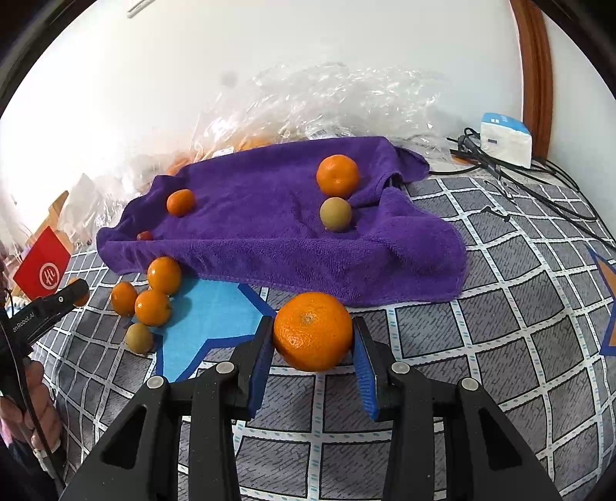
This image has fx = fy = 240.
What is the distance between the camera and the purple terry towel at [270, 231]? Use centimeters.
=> 21.1
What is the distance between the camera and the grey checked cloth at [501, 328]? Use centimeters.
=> 10.6
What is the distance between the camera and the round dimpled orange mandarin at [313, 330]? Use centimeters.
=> 10.0
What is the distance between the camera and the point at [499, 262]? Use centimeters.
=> 13.6
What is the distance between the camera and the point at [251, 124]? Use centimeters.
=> 36.9
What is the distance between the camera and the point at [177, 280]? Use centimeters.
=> 18.0
